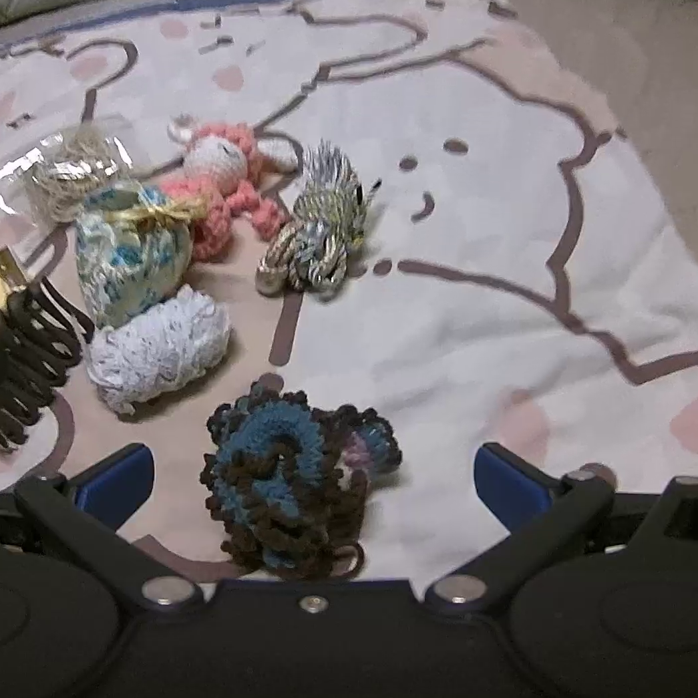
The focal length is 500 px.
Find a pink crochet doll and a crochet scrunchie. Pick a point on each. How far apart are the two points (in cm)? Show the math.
Pink crochet doll: at (224, 163), depth ≈ 31.2 cm
Crochet scrunchie: at (290, 473), depth ≈ 19.6 cm
Difference across the image ≈ 17.4 cm
Depth difference = 31.2 - 19.6 = 11.6 cm
Total distance = √(difference across the image² + depth difference²) = √(17.4² + 11.6²) = 20.9 cm
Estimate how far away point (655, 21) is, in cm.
52.6
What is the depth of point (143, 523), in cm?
23.0
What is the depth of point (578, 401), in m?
0.255
